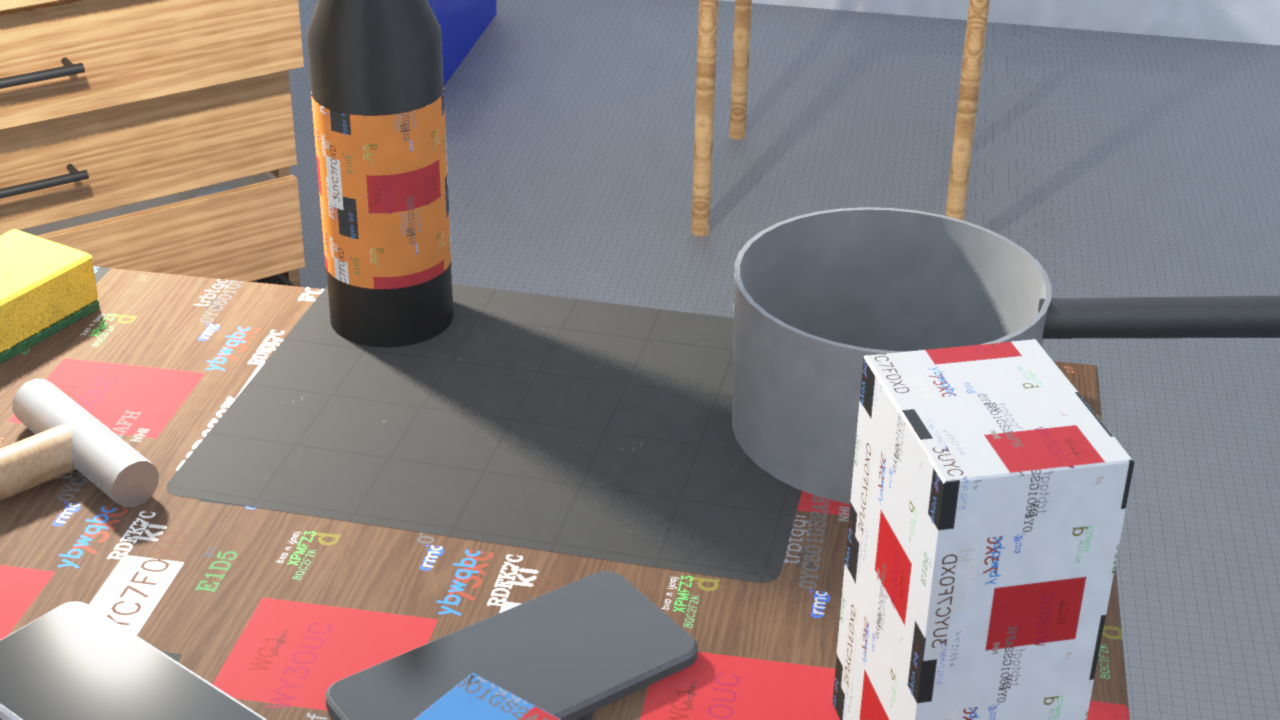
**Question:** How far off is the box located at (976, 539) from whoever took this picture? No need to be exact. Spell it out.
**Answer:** sixty-five centimetres

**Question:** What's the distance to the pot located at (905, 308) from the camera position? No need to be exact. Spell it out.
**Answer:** one hundred six centimetres

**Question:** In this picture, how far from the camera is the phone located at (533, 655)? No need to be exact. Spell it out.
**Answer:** eighty-two centimetres

